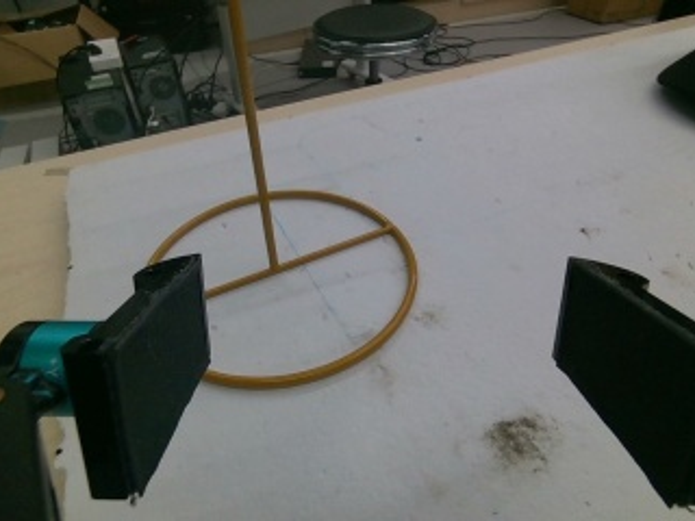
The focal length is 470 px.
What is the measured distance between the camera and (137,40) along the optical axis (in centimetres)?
166.5

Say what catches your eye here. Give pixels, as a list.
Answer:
- yellow wire stand (274, 268)

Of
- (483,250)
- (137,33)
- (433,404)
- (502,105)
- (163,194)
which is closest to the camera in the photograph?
(433,404)

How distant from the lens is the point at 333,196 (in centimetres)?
33.1

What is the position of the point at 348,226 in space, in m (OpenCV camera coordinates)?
(0.001, -0.022, 0.312)

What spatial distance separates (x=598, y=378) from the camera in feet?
0.30

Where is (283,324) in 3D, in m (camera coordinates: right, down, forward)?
(-0.034, 0.034, 0.250)

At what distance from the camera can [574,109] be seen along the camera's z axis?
1.426ft

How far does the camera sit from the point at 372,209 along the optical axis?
12.50 inches

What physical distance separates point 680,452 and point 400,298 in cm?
19.2

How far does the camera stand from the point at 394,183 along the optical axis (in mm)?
350

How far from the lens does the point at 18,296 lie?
29.6 cm

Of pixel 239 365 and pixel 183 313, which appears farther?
pixel 239 365

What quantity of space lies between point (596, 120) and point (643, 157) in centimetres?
6.6

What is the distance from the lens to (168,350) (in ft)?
0.27

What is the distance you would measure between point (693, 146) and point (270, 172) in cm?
33.5

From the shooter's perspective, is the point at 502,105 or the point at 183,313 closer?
the point at 183,313

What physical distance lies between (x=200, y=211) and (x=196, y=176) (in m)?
0.05
